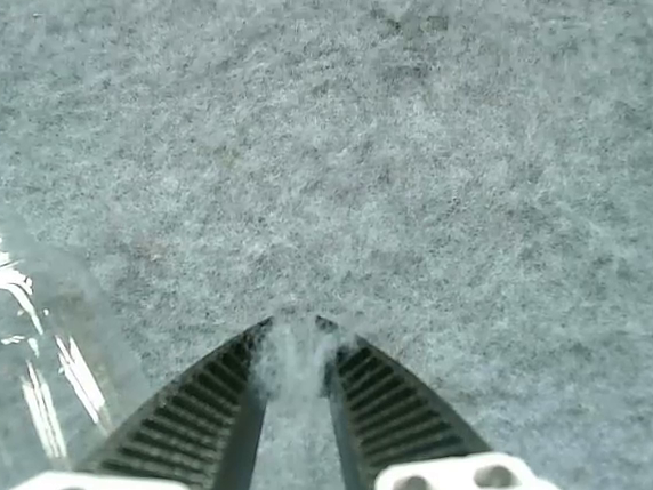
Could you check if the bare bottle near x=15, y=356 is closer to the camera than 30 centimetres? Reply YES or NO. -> YES
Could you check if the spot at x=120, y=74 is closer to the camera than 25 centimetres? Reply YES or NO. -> YES
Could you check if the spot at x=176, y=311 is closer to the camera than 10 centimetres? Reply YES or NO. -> NO
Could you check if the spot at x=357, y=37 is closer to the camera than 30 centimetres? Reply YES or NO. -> YES
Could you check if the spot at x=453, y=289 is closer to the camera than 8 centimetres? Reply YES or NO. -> NO
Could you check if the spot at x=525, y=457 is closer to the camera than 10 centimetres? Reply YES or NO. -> NO
